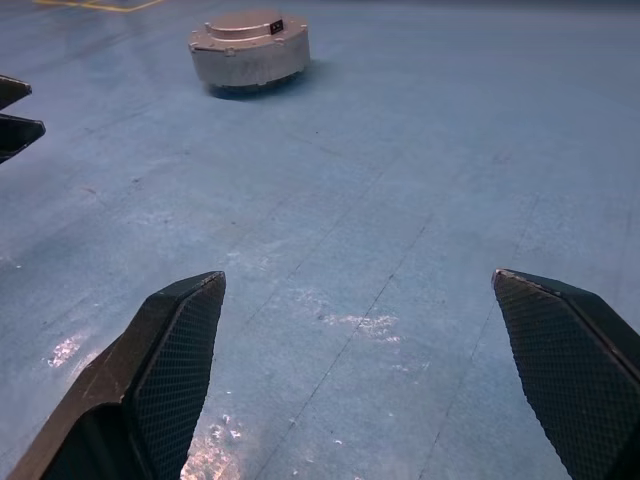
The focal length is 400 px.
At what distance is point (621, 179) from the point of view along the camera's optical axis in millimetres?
203

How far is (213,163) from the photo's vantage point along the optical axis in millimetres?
254

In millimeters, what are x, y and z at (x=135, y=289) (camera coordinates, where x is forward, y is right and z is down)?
(179, -82, 22)

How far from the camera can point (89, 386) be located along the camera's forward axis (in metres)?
0.060

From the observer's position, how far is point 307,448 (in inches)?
4.82

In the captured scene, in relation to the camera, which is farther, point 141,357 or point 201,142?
point 201,142

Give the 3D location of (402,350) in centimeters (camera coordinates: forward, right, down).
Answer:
(14.2, 3.0, 3.9)

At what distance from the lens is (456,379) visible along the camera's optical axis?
132 mm

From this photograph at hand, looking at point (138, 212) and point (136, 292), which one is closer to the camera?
point (136, 292)

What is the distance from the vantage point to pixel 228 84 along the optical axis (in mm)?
315

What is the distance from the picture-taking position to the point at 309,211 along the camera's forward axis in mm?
208

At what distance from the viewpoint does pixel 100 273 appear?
0.188 metres

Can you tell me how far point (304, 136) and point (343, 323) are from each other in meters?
0.155

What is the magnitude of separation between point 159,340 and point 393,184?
0.565 feet

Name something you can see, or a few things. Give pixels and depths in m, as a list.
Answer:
- housing (250, 50): 0.293 m

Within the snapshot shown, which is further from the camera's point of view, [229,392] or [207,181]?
[207,181]

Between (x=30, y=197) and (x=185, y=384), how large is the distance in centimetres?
22.8

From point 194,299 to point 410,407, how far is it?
0.082m
